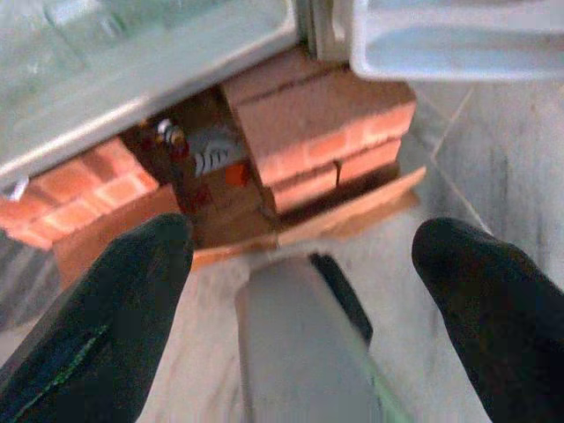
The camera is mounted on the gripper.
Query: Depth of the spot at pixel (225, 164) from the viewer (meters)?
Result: 0.622 meters
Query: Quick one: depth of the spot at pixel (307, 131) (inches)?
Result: 16.1 inches
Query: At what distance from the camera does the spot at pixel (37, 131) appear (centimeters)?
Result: 38.5 centimeters
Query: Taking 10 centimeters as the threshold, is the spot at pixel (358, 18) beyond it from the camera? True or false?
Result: True
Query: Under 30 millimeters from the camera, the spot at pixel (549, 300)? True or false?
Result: False
